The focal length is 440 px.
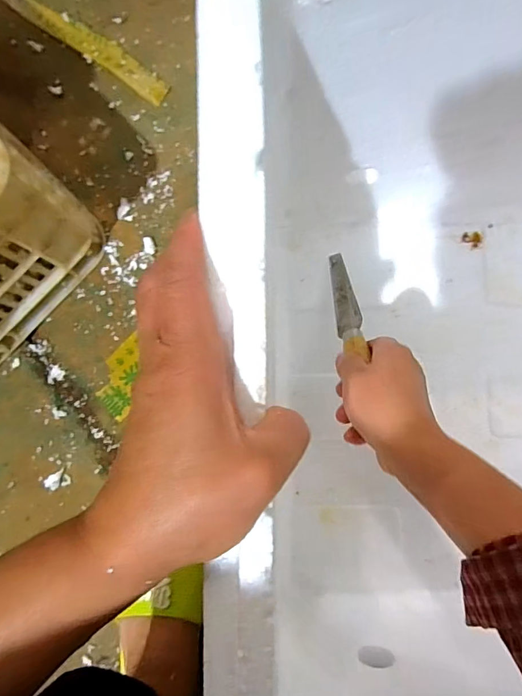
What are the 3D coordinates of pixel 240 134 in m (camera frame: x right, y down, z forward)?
(-0.008, -0.088, 0.185)

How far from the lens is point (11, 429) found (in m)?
0.489

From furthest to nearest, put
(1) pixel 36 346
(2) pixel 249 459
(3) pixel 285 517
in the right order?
(1) pixel 36 346 → (3) pixel 285 517 → (2) pixel 249 459

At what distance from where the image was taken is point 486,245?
459mm

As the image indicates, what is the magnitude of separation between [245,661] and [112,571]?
66mm

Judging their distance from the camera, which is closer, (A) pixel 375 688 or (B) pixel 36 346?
(A) pixel 375 688

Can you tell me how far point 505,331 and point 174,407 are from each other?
0.417m

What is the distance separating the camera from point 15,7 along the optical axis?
522 millimetres

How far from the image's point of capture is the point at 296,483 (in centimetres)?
45.2

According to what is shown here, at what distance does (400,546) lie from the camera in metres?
0.427

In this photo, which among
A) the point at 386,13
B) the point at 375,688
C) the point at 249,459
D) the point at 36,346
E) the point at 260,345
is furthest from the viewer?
the point at 36,346

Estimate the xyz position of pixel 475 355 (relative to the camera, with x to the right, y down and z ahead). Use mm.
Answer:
(227, 8, 457)

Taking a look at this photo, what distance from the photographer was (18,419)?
19.35 inches

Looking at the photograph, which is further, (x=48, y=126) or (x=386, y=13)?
(x=48, y=126)

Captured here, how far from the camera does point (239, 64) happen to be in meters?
0.187

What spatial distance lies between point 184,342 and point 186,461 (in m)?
0.044

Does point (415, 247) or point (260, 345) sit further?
point (415, 247)

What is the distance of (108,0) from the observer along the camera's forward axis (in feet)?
1.700

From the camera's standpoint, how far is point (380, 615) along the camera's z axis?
41.5 cm

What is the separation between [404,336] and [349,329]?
10.8 centimetres

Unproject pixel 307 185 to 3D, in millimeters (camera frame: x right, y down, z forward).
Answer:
(47, -162, 443)

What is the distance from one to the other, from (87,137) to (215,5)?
37.6 centimetres

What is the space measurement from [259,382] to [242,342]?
1.7 centimetres
